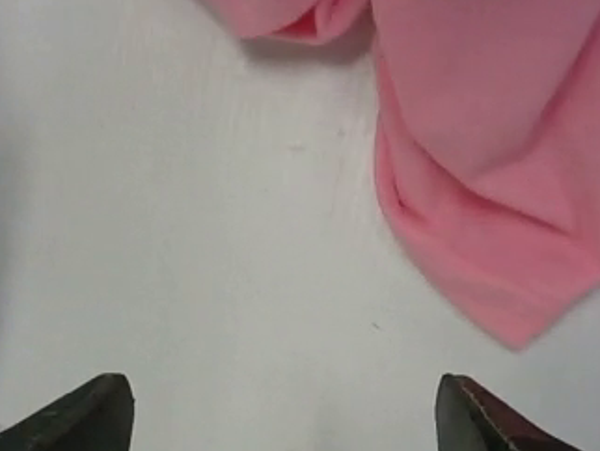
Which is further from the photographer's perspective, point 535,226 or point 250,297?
point 250,297

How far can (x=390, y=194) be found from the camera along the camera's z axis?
0.28m

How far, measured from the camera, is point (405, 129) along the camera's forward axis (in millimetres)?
269

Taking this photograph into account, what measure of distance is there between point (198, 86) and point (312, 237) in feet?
0.26

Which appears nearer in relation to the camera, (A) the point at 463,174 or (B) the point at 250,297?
(A) the point at 463,174

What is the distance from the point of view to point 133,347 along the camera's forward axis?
12.24 inches

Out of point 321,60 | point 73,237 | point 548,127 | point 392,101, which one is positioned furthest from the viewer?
point 73,237

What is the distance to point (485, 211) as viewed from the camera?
265 millimetres

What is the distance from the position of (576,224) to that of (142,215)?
0.571ft

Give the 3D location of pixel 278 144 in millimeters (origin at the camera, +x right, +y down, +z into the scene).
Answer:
(-9, -32, 300)

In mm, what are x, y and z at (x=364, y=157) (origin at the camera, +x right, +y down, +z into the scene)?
(25, -26, 290)

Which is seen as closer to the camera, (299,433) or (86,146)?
(299,433)

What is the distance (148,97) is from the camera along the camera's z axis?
1.040 ft

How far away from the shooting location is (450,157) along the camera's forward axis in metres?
0.26

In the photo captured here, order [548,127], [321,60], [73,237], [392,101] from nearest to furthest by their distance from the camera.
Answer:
[548,127], [392,101], [321,60], [73,237]

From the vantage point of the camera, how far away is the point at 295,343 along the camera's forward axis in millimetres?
292

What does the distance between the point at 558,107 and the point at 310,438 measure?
0.15 meters

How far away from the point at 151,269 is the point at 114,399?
0.577 feet

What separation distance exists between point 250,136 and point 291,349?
0.09 m

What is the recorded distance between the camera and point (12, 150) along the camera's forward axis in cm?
33.3

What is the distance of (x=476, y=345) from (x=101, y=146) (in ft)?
0.59

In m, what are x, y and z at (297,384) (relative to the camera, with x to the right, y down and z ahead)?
(-0.001, 0.065, 0.291)

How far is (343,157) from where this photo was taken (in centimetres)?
29.2
